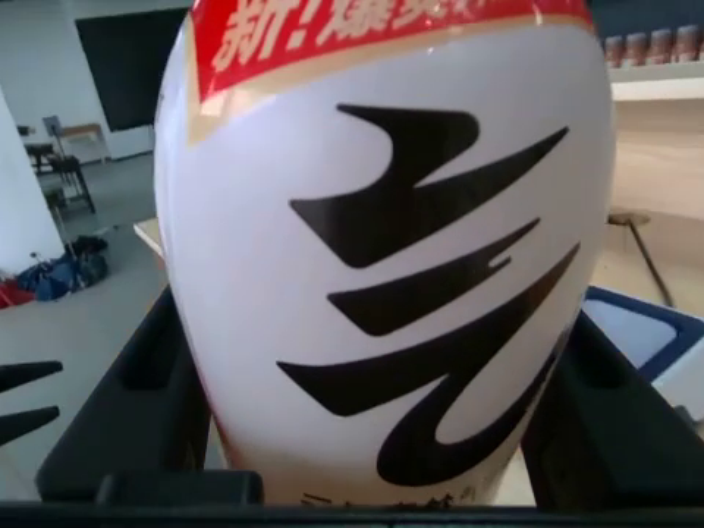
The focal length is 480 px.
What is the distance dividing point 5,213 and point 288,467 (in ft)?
13.437

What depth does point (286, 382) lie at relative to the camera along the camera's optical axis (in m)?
0.068

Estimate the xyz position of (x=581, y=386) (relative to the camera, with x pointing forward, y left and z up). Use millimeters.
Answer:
(83, -38, -21)

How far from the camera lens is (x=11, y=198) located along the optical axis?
10.819 feet

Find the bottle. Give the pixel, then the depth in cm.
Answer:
(396,264), 5.9 cm

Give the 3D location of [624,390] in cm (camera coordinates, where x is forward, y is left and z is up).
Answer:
(8.2, -4.5, -2.1)

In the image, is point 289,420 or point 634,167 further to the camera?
point 634,167

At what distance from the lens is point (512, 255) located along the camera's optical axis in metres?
0.062

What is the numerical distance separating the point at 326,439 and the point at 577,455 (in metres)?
0.040

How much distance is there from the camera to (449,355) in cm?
6.7

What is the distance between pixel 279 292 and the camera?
0.202 feet

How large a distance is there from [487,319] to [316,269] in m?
0.024

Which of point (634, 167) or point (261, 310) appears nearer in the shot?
point (261, 310)

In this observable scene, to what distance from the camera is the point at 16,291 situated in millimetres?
3314

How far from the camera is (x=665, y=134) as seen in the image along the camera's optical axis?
58.5 centimetres

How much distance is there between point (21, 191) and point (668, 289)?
3.999 metres

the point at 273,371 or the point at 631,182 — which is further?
the point at 631,182

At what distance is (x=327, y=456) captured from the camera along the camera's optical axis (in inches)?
2.95
